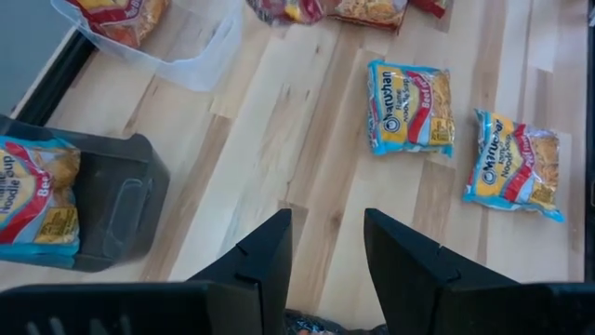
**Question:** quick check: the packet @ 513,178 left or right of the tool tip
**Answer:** Right, as far as I can tell.

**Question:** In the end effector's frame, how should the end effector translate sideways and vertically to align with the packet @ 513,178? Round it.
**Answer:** Move 27 centimetres right and 9 centimetres down.

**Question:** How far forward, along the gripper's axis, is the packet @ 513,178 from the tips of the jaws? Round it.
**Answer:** 26 centimetres or so.

